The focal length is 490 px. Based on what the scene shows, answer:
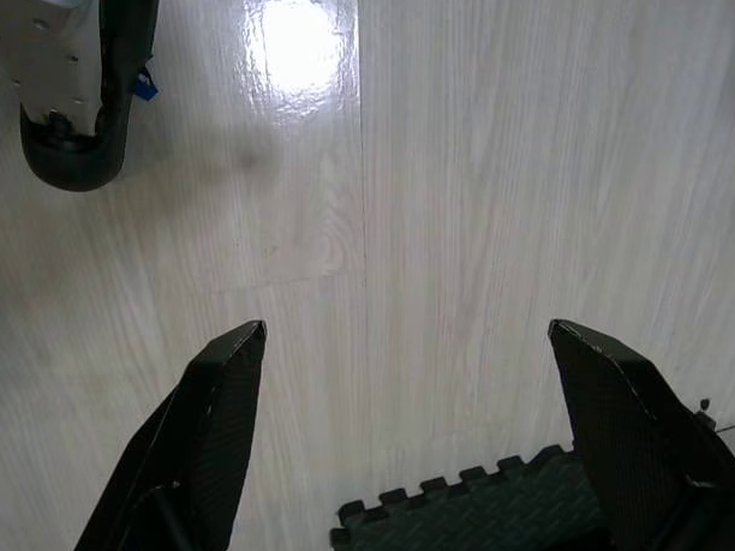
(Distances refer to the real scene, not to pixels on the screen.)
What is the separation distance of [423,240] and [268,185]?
6.01 inches

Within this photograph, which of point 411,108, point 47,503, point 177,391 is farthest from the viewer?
point 47,503

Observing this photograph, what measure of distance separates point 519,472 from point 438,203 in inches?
14.99

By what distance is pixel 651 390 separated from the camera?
0.259ft

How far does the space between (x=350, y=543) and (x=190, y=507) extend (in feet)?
1.951

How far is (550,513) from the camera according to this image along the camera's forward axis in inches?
26.10

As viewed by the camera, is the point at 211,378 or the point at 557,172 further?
the point at 557,172

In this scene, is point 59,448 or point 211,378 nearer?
point 211,378

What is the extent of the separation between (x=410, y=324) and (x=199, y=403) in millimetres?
430

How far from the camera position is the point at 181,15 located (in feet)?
1.119

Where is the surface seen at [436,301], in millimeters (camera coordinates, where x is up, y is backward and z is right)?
(-27, -497, 70)

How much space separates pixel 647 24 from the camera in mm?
422

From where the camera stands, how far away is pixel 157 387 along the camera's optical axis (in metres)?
0.460

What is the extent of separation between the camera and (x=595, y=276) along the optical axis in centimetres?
53.2

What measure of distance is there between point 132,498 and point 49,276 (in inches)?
15.95

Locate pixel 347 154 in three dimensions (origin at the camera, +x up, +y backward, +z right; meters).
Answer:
(0.102, -0.411, -0.017)

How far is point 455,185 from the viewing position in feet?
1.459

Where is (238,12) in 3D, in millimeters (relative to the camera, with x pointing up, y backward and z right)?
(189, -349, -93)

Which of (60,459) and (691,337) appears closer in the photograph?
(60,459)

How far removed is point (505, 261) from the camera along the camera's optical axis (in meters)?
0.494

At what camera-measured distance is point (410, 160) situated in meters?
0.425

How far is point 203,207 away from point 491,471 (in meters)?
0.478

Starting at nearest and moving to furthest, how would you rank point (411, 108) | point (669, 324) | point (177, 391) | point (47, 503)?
1. point (177, 391)
2. point (411, 108)
3. point (47, 503)
4. point (669, 324)
